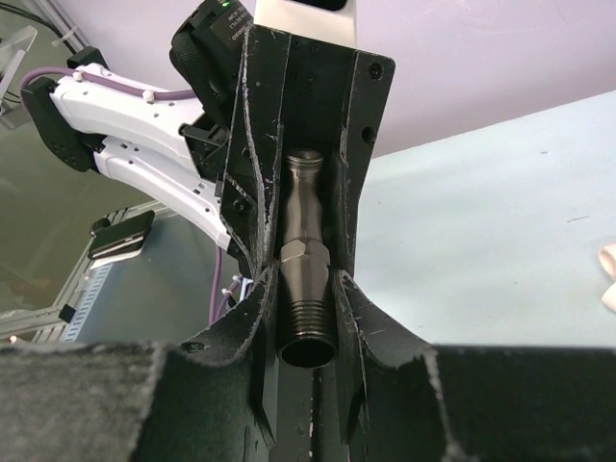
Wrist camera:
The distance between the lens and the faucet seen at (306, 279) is 5 inches.
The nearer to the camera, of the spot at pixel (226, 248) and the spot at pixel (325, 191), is the spot at pixel (325, 191).
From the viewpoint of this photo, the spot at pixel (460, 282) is 19 inches away.
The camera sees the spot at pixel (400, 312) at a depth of 19 inches.
